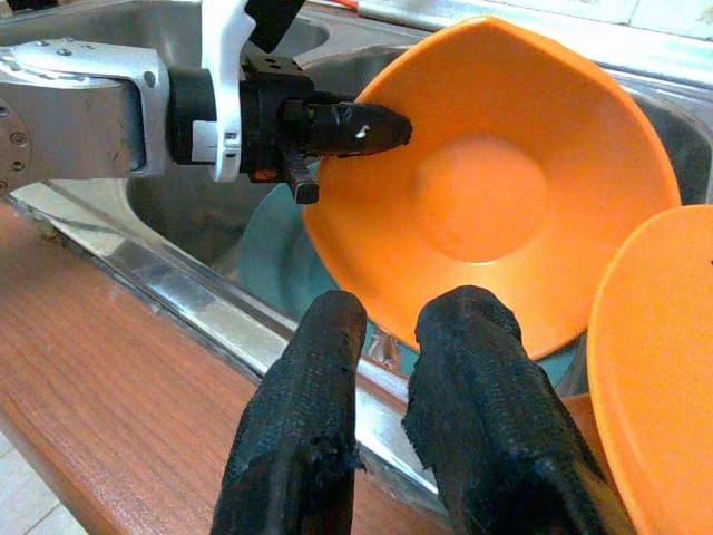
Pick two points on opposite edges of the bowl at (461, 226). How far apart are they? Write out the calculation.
Real size ~ 18.7 cm
Endpoints: (384, 329), (588, 60)
Apparent size = sqrt((588 - 384)**2 + (329 - 60)**2) = 338 px
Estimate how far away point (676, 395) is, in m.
0.143
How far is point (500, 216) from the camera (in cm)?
29.5
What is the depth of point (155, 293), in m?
0.208
